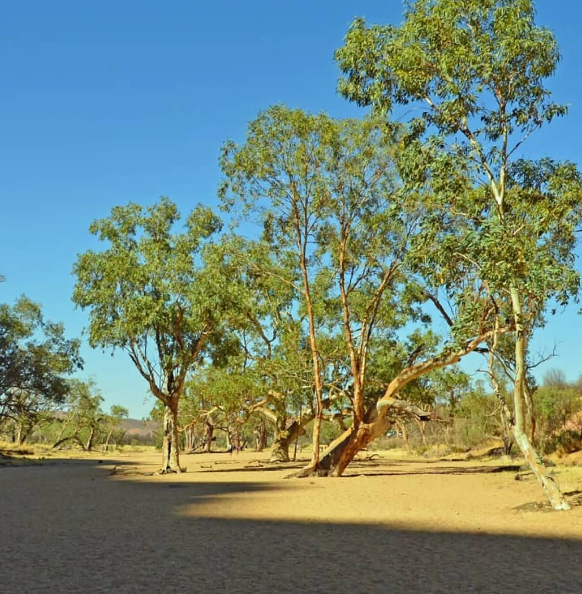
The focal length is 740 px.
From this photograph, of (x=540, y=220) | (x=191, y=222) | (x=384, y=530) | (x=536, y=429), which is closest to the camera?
(x=384, y=530)

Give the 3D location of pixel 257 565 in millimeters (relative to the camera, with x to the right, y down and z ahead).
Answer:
(-401, 3166, 8733)

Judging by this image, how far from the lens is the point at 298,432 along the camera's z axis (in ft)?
126

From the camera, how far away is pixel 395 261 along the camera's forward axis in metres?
24.8

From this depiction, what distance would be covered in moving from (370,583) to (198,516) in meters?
6.71

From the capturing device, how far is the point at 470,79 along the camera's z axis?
51.8ft

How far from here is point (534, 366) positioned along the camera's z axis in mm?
23977

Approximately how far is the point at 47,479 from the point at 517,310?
1806cm

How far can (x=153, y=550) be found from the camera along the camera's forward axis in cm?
964

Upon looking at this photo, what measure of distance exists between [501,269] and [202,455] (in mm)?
46765

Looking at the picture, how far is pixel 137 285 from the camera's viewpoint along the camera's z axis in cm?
2698

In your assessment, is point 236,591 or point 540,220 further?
point 540,220

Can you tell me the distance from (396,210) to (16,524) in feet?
34.2

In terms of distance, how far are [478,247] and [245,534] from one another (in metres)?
6.85

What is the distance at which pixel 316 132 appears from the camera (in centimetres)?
2361

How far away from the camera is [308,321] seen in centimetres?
2703

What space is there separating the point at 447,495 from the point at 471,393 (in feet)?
124

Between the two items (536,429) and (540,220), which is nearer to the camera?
(540,220)

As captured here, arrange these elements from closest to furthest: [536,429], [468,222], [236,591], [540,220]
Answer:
[236,591] < [540,220] < [468,222] < [536,429]

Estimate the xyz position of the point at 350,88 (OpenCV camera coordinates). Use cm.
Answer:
(143, -501, 1759)

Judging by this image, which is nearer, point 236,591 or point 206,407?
point 236,591

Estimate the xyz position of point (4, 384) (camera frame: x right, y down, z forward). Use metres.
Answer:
(-16.63, 5.07, 42.76)

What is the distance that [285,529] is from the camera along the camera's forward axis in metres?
12.2
